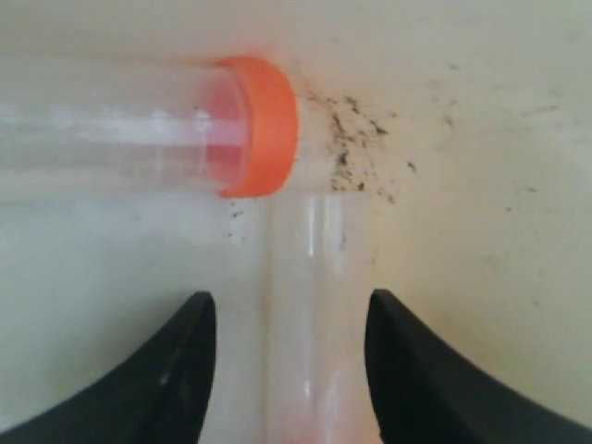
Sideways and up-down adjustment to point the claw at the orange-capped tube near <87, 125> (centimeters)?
4.2cm left; 5.4cm up.
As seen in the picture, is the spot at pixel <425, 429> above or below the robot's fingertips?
Below.
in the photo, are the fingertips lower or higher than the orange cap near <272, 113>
Lower.
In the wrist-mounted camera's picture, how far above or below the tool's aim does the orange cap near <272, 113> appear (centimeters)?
5.4cm up.
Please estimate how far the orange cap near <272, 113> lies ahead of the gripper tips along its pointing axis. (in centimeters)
About 0.6cm.
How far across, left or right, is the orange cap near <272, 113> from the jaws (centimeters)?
0.5cm left.
